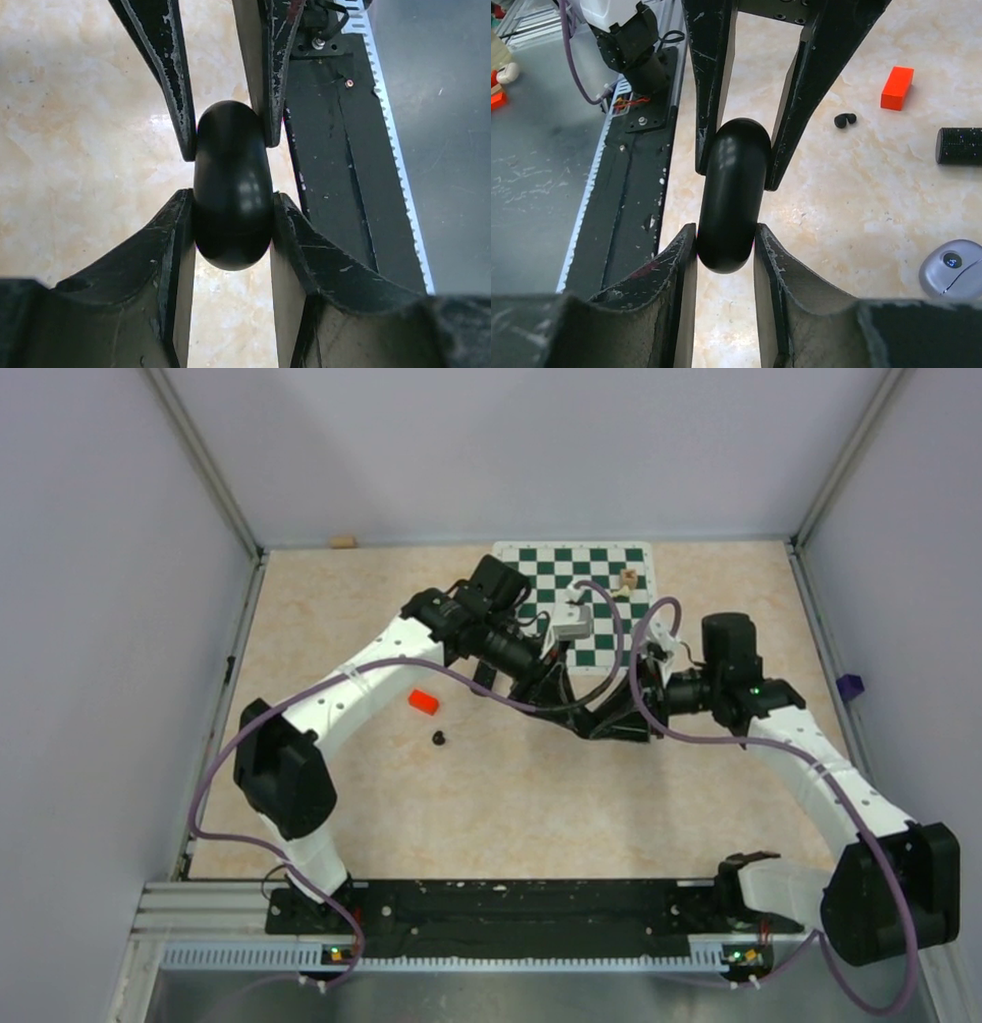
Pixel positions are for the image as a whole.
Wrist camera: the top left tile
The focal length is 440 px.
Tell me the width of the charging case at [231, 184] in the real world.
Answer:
That'd be about 23 mm.
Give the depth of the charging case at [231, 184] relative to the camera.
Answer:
The charging case at [231, 184] sits about 124 mm away.
